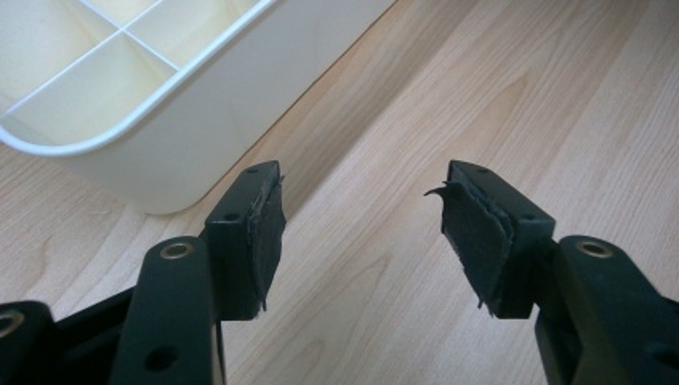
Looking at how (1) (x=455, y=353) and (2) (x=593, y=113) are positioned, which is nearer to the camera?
(1) (x=455, y=353)

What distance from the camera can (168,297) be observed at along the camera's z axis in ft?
0.197

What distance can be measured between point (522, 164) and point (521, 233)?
148 millimetres

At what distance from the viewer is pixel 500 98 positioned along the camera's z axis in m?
0.206

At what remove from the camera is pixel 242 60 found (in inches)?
5.15

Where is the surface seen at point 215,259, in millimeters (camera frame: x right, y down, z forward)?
(-28, 15, 78)

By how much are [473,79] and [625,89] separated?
94 millimetres

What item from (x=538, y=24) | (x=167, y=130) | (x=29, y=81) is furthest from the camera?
(x=538, y=24)

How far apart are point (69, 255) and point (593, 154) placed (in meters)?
0.277

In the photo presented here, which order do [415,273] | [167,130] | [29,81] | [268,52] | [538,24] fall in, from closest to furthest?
[167,130], [268,52], [415,273], [29,81], [538,24]

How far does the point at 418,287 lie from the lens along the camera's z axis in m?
0.163

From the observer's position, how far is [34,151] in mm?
97

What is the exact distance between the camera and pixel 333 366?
0.490 ft

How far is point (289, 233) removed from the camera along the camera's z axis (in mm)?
171

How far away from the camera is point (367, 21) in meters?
0.211

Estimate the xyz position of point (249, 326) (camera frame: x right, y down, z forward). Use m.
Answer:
(-0.040, 0.059, 0.154)

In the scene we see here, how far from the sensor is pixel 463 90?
0.207 meters

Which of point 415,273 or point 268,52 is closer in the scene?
point 268,52

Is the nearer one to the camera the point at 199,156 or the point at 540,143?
the point at 199,156

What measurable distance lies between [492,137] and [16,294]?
0.248 meters

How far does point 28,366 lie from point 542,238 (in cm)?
8.7

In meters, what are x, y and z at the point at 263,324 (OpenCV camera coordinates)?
(-0.034, 0.059, 0.155)

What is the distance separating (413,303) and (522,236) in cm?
10.8
